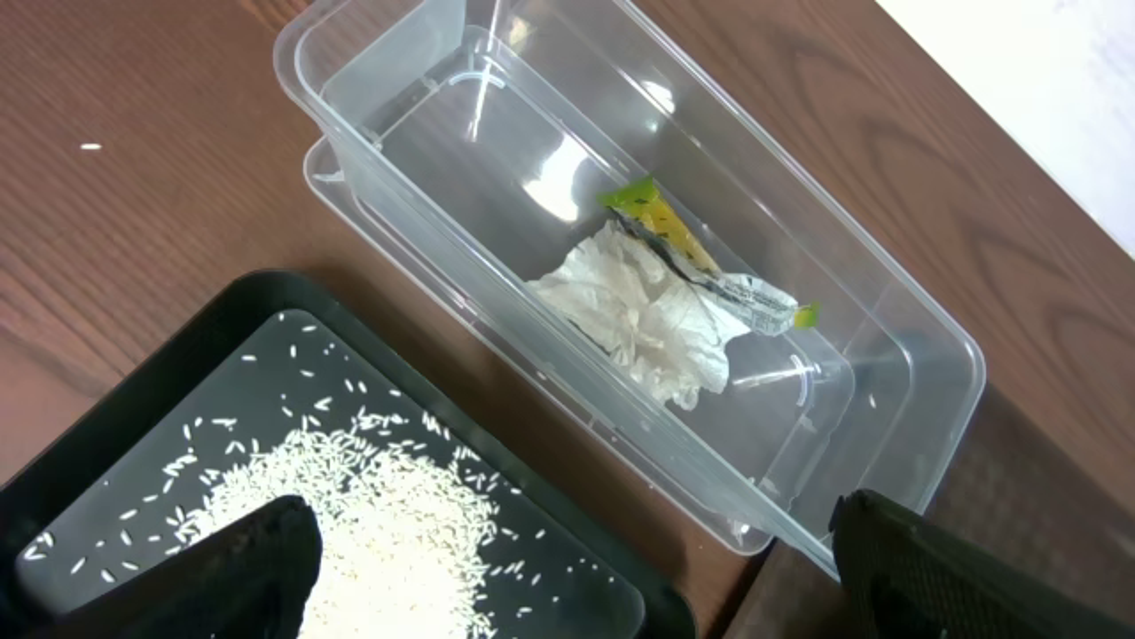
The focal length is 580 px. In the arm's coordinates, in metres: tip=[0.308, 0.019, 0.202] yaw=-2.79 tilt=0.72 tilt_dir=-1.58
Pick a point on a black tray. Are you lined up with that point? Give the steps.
Black tray: at (96, 467)
Spot straight below the gripper: (444, 467)
Error right in the image ≈ -0.150 m
Error up in the image ≈ 0.000 m
Image right, in the arm's axes = (cos(yaw), sin(yaw)) = (cos(-2.79), sin(-2.79)) = (-0.939, -0.344)
Image up, in the arm's axes = (-sin(yaw), cos(yaw)) = (0.344, -0.939)
Move = error right · image right + error up · image up = -0.150 · (-0.939, -0.344) + 0.000 · (0.344, -0.939) = (0.141, 0.052) m
Goal = tip + move = (0.308, 0.019) + (0.141, 0.052) = (0.449, 0.071) m
Length of the move = √(0.141² + 0.052²) = 0.150 m
Lined up (within 0.02 m)? 0.150 ≥ 0.02, so no
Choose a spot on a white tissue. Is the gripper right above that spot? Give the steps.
White tissue: at (651, 318)
Spot straight below the gripper: (444, 467)
Error right in the image ≈ 0.096 m
Error up in the image ≈ 0.076 m
Image right, in the arm's axes = (cos(yaw), sin(yaw)) = (cos(-2.79), sin(-2.79)) = (-0.939, -0.344)
Image up, in the arm's axes = (-sin(yaw), cos(yaw)) = (0.344, -0.939)
Move = error right · image right + error up · image up = 0.096 · (-0.939, -0.344) + 0.076 · (0.344, -0.939) = (-0.064, -0.104) m
Goal = tip + move = (0.308, 0.019) + (-0.064, -0.104) = (0.244, -0.085) m
Length of the move = √((-0.064)² + (-0.104)²) = 0.122 m
Lined up (within 0.02 m)? 0.122 ≥ 0.02, so no
